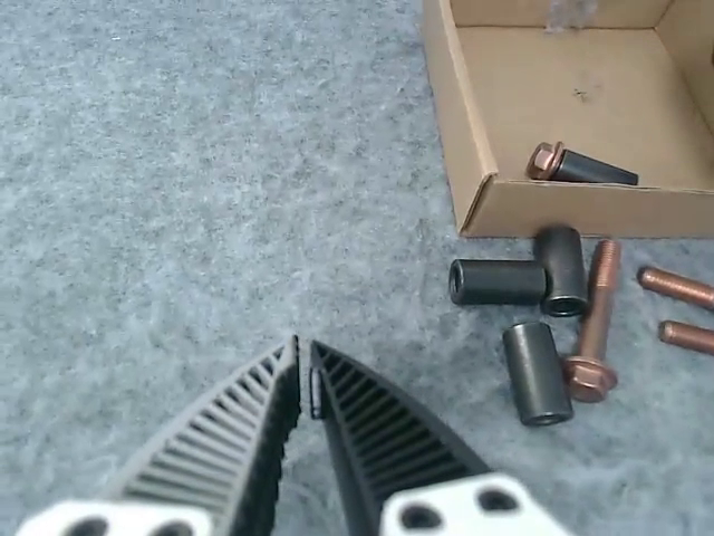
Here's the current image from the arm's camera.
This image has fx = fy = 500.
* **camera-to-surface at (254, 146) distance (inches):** 9.7
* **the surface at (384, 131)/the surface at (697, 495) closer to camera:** surface at (697, 495)
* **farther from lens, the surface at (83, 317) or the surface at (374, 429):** surface at (83, 317)
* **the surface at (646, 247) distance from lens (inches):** 9.0
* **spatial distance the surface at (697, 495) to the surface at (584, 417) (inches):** 1.7
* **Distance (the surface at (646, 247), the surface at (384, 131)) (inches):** 5.2
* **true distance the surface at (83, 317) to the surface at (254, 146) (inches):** 4.3
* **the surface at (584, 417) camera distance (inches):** 7.4
